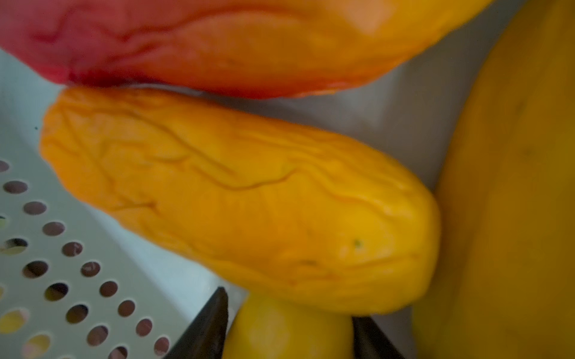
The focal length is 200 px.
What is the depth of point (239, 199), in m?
0.05
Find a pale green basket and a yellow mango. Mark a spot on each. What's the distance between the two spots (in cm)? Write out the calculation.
Pale green basket: pixel (78, 249), depth ~ 11.4 cm
Yellow mango: pixel (286, 329), depth ~ 6.1 cm
Difference across the image ~ 11.6 cm
Depth difference = 11.4 - 6.1 = 5.3 cm
Distance = sqrt(difference across the image**2 + depth difference**2) = sqrt(11.6**2 + 5.3**2) = 12.8 cm
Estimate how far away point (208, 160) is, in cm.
5.1
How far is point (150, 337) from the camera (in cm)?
11.9
